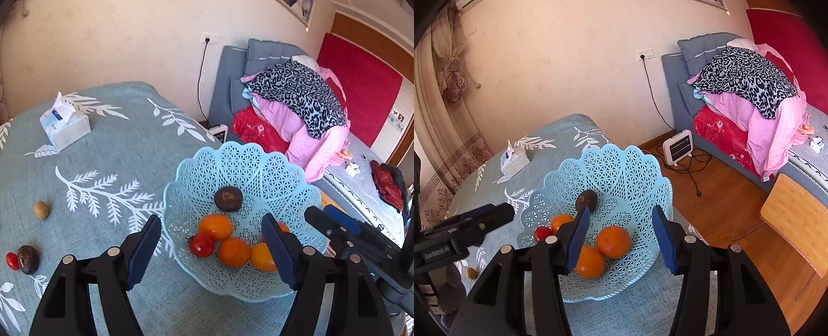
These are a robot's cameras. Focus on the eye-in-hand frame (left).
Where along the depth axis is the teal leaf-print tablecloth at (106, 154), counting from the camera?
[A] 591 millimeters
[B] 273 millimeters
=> B
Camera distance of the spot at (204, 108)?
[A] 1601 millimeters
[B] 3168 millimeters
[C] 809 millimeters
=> A
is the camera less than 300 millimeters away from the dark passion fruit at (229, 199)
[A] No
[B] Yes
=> B
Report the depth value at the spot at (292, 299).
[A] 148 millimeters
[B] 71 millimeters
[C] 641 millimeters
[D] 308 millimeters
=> A
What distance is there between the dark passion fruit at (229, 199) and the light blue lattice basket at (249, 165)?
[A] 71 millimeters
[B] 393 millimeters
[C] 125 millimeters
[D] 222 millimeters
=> A
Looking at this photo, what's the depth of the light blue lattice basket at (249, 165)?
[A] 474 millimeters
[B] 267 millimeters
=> B
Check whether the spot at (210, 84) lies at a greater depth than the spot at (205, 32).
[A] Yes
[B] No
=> A
